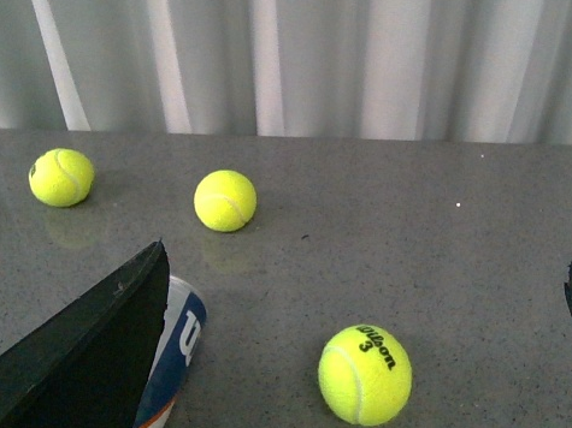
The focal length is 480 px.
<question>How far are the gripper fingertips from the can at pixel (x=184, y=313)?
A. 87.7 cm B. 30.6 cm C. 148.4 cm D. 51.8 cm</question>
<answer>B</answer>
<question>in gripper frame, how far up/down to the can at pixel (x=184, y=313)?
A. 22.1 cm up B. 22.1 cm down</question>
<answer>B</answer>
